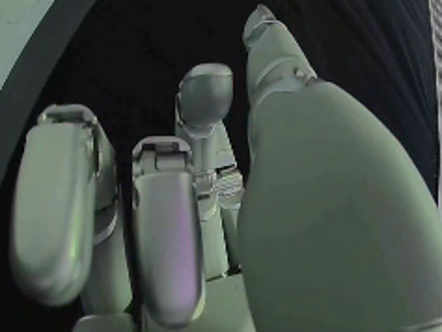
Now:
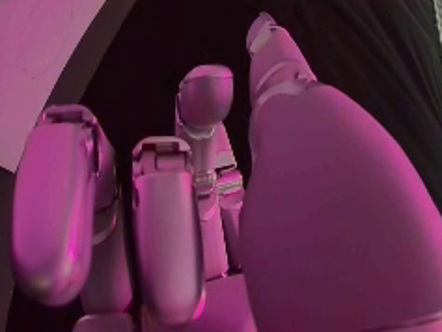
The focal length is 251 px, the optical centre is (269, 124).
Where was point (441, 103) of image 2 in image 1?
[430, 105]
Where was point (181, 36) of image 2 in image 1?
[169, 8]
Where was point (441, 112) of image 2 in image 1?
[430, 114]
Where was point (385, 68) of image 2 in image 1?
[375, 62]
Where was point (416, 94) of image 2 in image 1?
[406, 91]
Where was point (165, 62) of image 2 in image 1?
[150, 33]
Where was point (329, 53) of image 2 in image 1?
[319, 40]
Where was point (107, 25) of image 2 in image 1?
out of view
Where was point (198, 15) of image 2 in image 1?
out of view
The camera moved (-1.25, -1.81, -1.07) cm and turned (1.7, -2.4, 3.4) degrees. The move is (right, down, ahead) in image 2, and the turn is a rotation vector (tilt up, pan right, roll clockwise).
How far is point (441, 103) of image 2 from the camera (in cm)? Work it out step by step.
Match in image 1: (430, 105)
Lens distortion: too large to triangulate
Estimated depth: about 136.2 cm
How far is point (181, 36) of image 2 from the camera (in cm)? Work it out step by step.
Match in image 1: (169, 8)
Lens distortion: too large to triangulate
Estimated depth: about 54.2 cm
